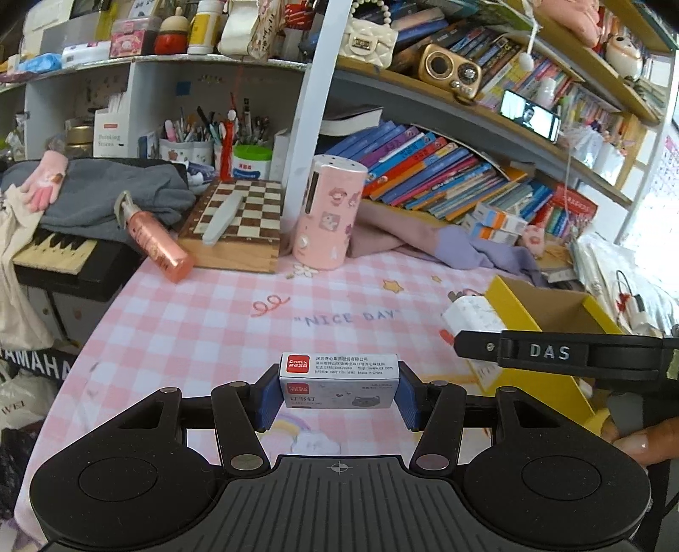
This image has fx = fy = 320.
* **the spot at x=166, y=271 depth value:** 14.0 inches
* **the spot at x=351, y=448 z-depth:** 10.3 inches
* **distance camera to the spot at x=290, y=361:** 5.0 inches
